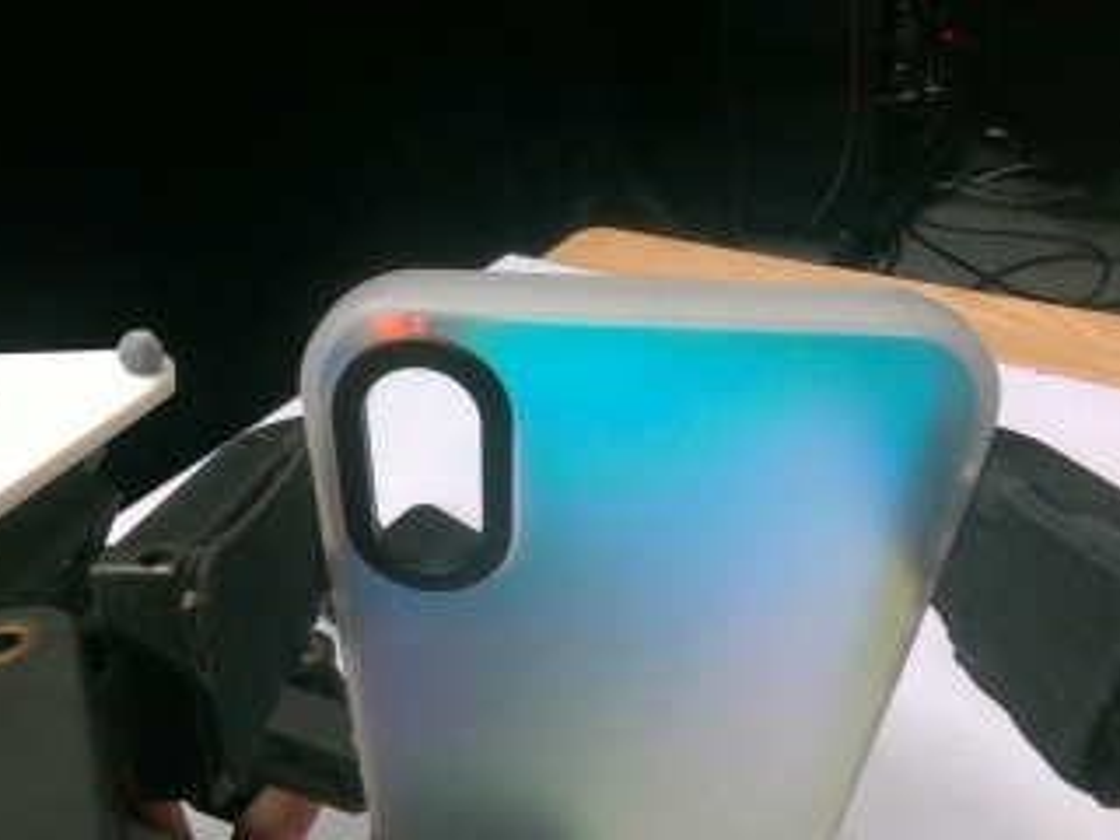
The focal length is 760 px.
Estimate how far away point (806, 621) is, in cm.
8.7
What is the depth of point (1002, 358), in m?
0.427
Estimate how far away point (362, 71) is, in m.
1.172
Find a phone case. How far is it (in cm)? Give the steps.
Location: (624, 649)
Edges: (327, 556), (943, 556)
Span in the image = 943 - 327 = 616 px
True span: about 6.8 cm
Depth = focal length * true span / span in the image = 760 * 6.8 / 616 = 8.4 cm
